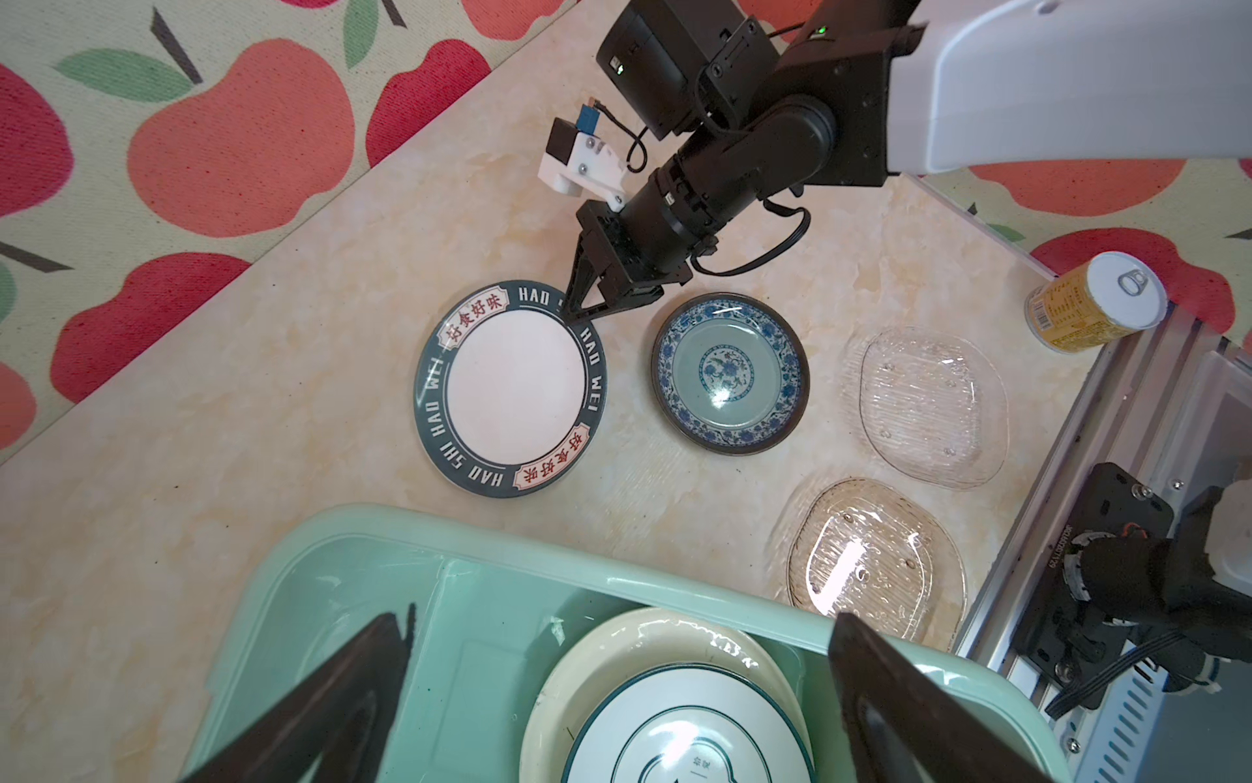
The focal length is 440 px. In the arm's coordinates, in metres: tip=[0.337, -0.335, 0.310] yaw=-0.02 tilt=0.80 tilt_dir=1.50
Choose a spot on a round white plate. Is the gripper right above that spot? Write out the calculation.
Round white plate: at (688, 724)
Going straight down, the gripper lands at: (606, 587)
Error right in the image ≈ 0.062 m
Error up in the image ≈ -0.096 m
Image right, in the arm's axes = (cos(yaw), sin(yaw)) = (cos(-0.02), sin(-0.02)) = (1.000, -0.020)
Image up, in the arm's axes = (-sin(yaw), cos(yaw)) = (0.020, 1.000)
Move = error right * image right + error up * image up = 0.062 * (1.000, -0.020) + (-0.096) * (0.020, 1.000) = (0.060, -0.097) m
New position = tip + move = (0.337, -0.335) + (0.060, -0.097) = (0.397, -0.432) m
Length of the move = sqrt(0.060^2 + (-0.097)^2) = 0.114 m
Lined up (within 0.02 m)? 0.114 >= 0.02, so no
